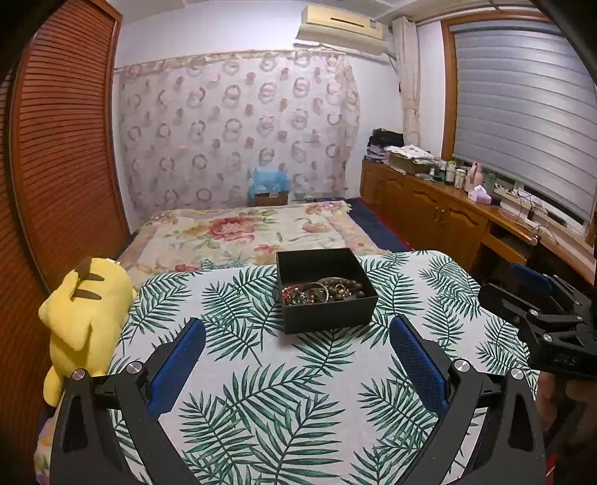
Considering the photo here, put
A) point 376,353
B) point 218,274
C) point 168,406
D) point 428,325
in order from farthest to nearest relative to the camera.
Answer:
1. point 218,274
2. point 428,325
3. point 376,353
4. point 168,406

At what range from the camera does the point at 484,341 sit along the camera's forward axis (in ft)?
0.86

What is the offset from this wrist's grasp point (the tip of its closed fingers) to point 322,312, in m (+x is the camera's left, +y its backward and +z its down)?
(-0.032, -0.156, 0.040)

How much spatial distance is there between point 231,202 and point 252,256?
129.9 centimetres

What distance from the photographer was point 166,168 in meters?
1.75

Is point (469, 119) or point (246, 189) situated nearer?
point (469, 119)

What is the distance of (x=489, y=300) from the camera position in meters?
0.12

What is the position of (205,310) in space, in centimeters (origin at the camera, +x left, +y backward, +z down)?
(14.5, -33.2, 8.8)

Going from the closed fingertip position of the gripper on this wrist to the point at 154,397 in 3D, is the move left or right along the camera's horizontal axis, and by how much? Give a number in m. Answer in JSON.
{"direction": "left", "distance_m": 0.049}

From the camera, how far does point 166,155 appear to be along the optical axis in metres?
1.69

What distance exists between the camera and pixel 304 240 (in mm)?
1131

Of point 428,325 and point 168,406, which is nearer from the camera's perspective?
point 168,406

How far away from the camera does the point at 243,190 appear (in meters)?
2.08

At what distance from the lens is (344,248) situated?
389mm

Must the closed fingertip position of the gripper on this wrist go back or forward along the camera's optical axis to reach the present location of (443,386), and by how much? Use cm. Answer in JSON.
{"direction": "back", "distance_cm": 7.3}

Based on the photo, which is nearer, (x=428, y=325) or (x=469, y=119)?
(x=428, y=325)

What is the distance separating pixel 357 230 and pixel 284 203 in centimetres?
91.0

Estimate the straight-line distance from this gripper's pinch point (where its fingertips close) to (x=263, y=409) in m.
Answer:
0.16

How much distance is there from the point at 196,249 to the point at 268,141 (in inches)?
54.39

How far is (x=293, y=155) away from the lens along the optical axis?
204.2 centimetres

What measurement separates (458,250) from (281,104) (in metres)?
1.86

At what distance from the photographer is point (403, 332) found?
0.10 meters

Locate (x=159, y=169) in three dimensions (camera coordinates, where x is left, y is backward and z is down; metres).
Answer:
(1.275, -1.729, -0.775)

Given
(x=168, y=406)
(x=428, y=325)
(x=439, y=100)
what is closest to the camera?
(x=168, y=406)

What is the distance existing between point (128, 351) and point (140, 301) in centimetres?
11.0

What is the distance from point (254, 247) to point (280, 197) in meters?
1.04

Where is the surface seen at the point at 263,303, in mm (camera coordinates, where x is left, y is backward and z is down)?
(54, -353, 77)
